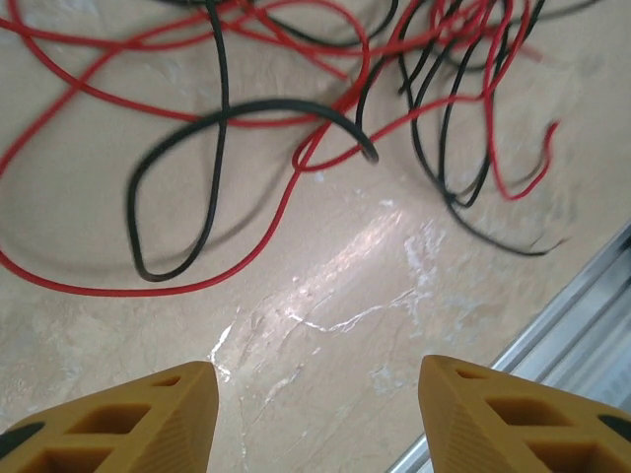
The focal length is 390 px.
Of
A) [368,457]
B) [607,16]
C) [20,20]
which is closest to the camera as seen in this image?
[20,20]

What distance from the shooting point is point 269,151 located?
0.633 feet

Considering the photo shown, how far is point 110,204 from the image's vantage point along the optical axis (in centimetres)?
17.1

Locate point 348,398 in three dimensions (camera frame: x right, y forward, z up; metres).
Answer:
(0.022, 0.228, -0.098)

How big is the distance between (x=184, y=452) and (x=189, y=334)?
122mm

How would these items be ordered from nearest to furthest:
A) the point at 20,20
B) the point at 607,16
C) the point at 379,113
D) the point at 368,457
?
the point at 20,20, the point at 379,113, the point at 368,457, the point at 607,16

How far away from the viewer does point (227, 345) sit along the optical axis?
0.649ft

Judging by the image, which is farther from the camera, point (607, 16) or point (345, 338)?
point (607, 16)

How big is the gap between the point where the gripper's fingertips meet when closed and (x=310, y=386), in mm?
134

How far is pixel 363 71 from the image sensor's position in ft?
0.625

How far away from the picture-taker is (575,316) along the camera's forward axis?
0.288 m

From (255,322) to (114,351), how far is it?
0.222ft

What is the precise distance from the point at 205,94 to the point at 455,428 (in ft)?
0.547

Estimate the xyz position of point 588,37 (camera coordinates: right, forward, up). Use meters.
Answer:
(0.187, 0.257, 0.132)

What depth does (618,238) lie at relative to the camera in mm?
294

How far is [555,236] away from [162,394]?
28.3 centimetres

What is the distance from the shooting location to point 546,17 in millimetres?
243

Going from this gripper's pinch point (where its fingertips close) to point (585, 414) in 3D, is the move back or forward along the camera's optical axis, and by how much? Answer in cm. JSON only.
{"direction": "back", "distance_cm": 3.1}

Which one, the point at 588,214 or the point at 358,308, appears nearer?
the point at 358,308

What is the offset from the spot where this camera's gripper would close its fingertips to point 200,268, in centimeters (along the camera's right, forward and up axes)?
(-5.5, 9.5, 1.7)

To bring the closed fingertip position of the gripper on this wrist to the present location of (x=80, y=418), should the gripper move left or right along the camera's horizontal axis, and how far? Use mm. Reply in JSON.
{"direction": "left", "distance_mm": 41}

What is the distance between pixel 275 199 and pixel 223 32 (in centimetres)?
8.2

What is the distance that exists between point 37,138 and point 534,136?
0.915ft

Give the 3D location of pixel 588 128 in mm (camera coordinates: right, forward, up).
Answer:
(195, 267, 74)

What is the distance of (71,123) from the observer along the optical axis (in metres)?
0.162

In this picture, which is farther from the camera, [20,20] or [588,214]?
[588,214]

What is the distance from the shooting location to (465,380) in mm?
76
